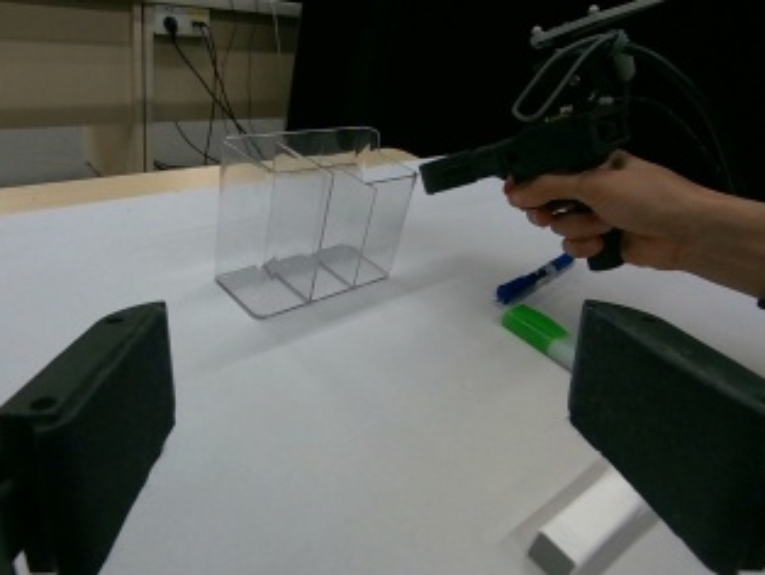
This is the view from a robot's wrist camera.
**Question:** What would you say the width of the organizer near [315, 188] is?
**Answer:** approx. 5.2 in

